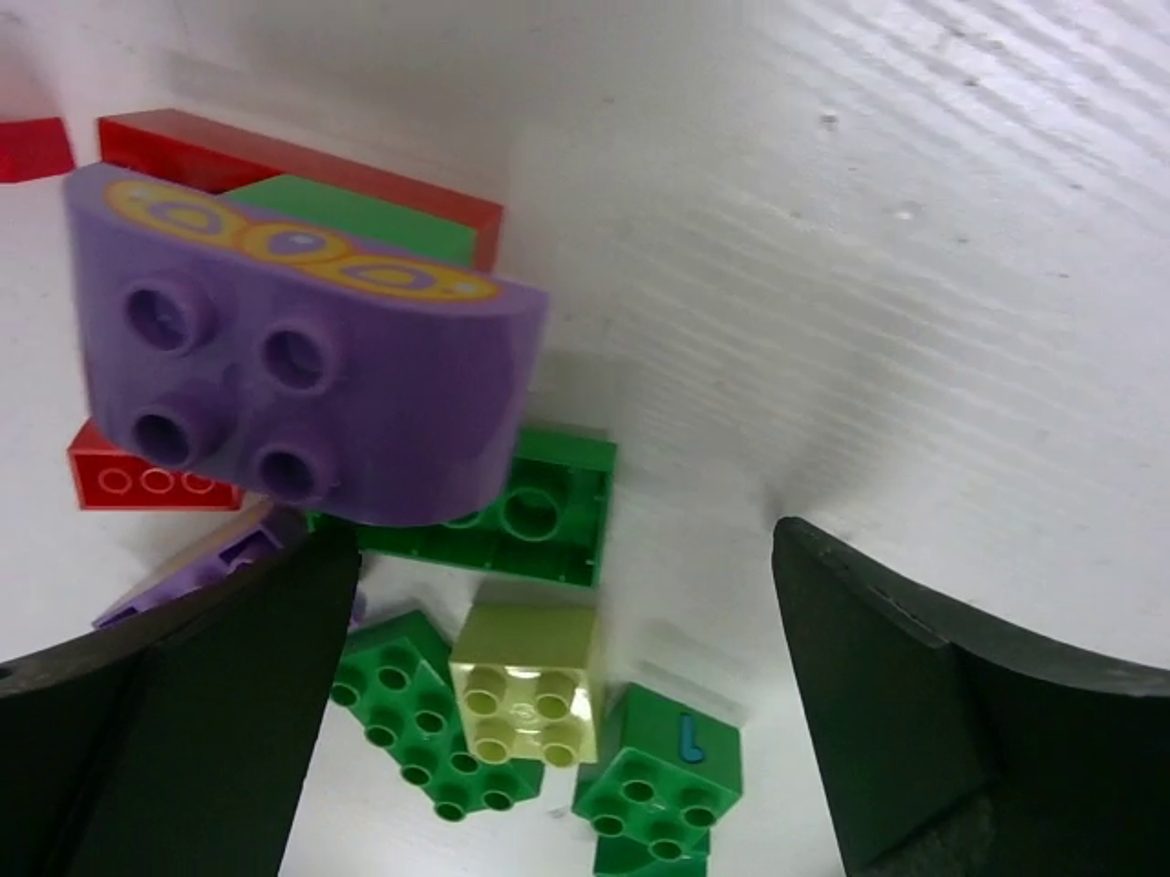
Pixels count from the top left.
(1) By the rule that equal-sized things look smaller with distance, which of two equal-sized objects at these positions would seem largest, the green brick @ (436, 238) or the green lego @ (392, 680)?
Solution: The green brick.
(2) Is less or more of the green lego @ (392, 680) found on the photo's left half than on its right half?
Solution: More.
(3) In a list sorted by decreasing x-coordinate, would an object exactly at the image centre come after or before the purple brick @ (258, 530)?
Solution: Before.
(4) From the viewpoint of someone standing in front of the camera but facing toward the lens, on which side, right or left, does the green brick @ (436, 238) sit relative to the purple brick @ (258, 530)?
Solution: Left.
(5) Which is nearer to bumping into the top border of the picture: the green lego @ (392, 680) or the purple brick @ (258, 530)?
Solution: The purple brick.
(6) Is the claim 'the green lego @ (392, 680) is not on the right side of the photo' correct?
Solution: Yes.
